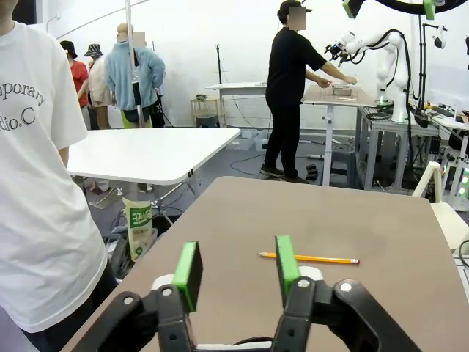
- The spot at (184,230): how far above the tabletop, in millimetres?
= 0
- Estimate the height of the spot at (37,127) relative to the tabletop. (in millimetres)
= 268
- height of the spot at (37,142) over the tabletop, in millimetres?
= 241
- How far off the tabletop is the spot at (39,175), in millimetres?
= 182
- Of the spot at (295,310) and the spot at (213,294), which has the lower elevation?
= spot at (213,294)
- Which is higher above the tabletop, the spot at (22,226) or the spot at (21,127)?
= spot at (21,127)
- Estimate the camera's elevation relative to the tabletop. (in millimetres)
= 340
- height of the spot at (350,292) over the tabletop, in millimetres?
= 252
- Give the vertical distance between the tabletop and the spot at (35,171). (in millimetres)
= 193
